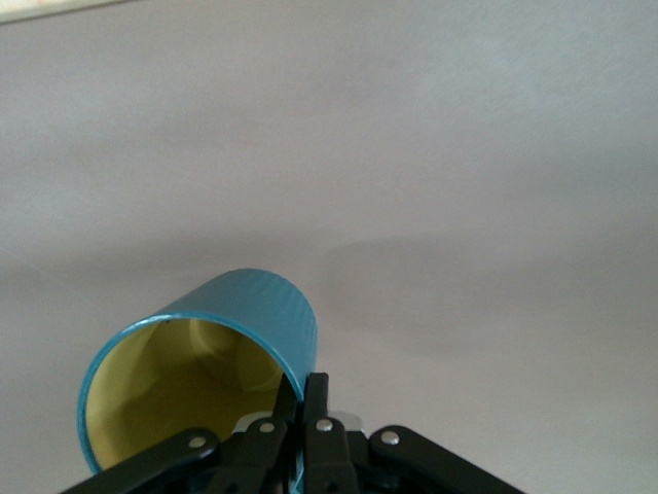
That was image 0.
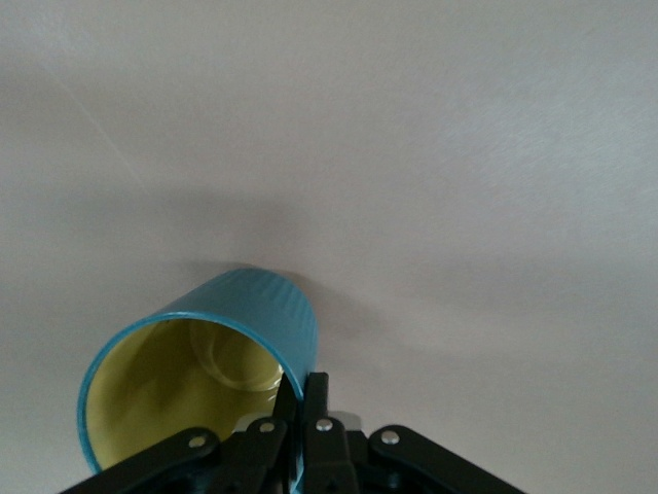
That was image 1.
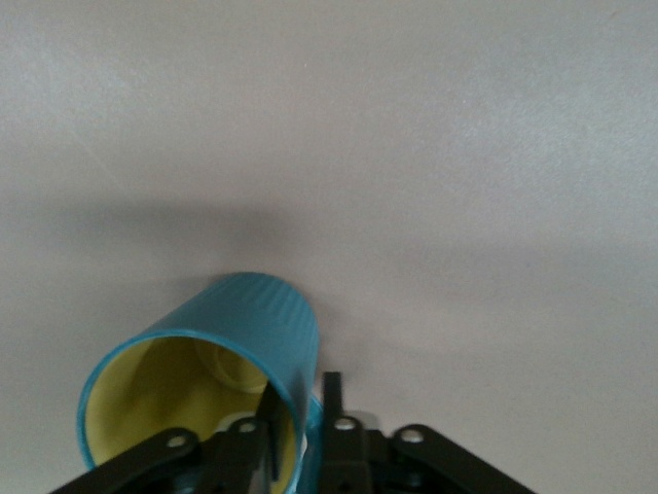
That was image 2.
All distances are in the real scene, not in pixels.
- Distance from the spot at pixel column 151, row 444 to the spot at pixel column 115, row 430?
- 6.4 centimeters
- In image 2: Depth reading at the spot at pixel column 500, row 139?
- 20.2 centimeters
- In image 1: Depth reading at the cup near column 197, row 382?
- 21.5 centimeters
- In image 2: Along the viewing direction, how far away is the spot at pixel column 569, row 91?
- 19.6 centimeters
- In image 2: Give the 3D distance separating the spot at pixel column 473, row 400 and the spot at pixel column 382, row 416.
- 5.3 centimeters
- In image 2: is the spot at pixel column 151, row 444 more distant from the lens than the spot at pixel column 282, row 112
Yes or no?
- No
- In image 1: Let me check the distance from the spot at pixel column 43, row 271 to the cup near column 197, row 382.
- 12.6 centimeters
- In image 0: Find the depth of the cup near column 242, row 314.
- 14.2 centimeters
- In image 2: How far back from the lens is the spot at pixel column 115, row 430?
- 15.7 centimeters
